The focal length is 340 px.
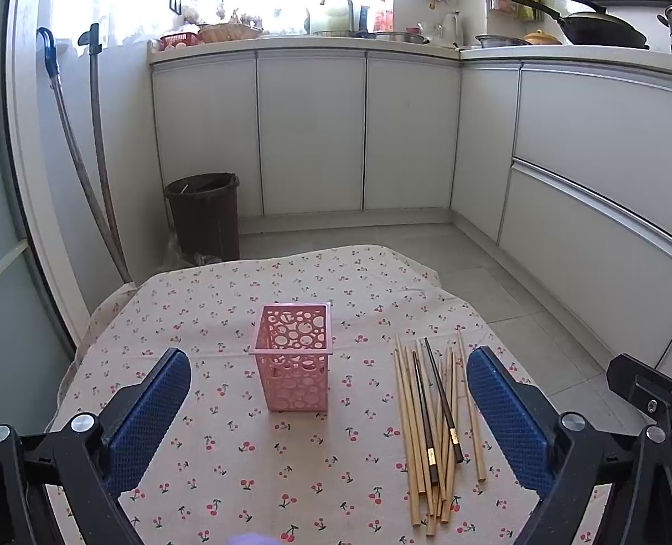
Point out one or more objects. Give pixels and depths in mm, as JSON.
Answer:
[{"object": "pink holder", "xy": [295, 358], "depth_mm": 311}, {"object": "tabletop", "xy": [242, 493], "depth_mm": 263}]

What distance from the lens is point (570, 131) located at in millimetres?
686

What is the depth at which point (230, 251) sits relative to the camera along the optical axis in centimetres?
113.7

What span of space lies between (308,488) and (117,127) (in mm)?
999

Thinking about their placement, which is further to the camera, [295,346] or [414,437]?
[295,346]

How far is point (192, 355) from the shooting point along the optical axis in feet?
1.397

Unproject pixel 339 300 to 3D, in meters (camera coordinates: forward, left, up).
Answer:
(0.533, -0.006, -0.044)

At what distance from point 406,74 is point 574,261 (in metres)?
0.901

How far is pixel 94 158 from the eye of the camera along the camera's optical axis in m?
0.660

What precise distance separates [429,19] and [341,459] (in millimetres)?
1989

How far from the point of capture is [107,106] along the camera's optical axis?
0.687 meters

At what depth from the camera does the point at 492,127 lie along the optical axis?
103.4 centimetres

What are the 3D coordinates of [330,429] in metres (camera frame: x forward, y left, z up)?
(0.337, 0.005, -0.168)

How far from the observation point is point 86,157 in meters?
0.615

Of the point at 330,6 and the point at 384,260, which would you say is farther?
the point at 330,6

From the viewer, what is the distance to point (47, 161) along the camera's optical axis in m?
0.454

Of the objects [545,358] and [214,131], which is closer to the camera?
[545,358]

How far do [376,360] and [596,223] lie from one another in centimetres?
67.7
